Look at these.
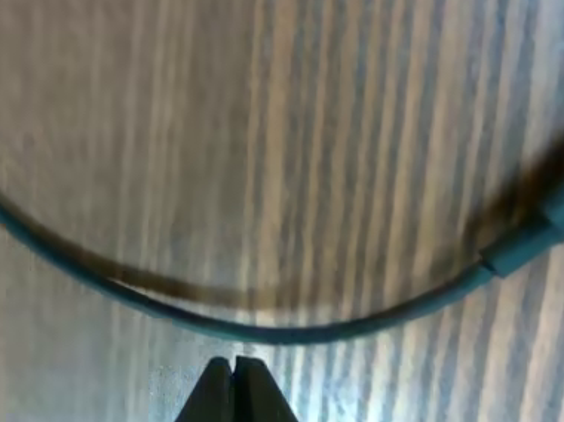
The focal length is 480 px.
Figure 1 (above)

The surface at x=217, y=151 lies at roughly 4.4 inches from the camera.
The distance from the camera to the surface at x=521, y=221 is 4.0 inches.
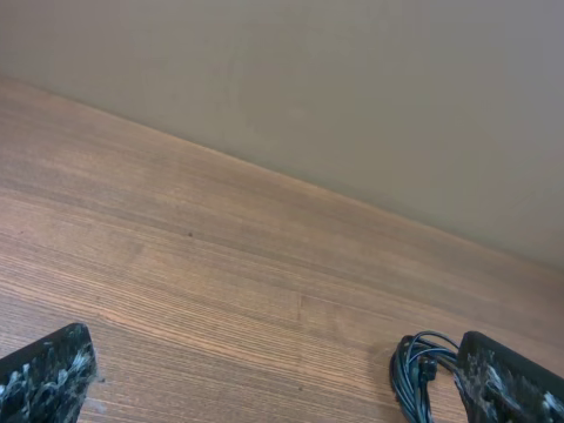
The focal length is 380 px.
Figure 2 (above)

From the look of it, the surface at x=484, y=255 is 25.4 inches from the camera.
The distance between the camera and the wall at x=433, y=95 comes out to 22.5 inches.
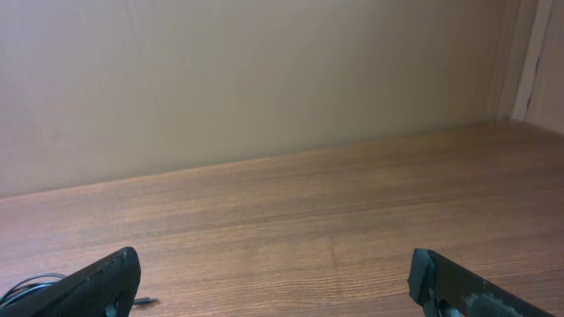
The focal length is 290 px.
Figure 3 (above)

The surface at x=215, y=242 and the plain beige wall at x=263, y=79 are 13.3 inches apart.
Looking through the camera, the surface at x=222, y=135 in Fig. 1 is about 4.4 inches away.
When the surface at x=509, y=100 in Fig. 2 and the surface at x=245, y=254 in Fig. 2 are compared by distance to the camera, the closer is the surface at x=245, y=254 in Fig. 2.
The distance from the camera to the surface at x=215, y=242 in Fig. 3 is 15.7 inches.
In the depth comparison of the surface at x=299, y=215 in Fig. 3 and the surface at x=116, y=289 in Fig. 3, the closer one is the surface at x=116, y=289 in Fig. 3.
